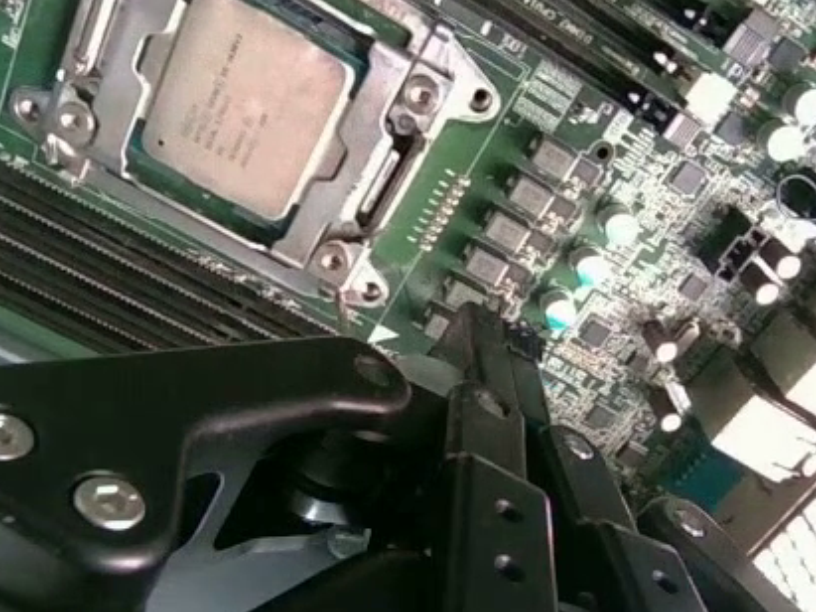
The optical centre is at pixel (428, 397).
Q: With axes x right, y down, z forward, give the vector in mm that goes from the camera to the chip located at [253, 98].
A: (-40, -69, 180)
